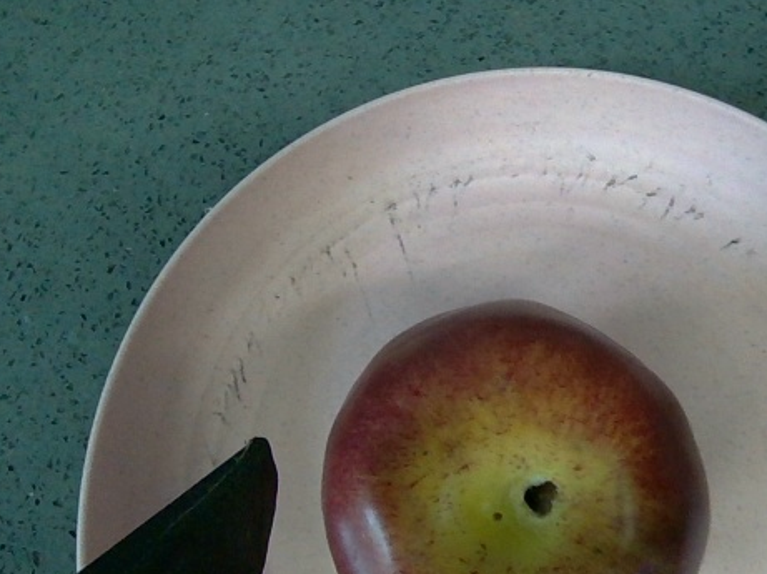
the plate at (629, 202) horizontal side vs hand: right
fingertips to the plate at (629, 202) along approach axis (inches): 4.6
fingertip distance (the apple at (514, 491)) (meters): 0.010
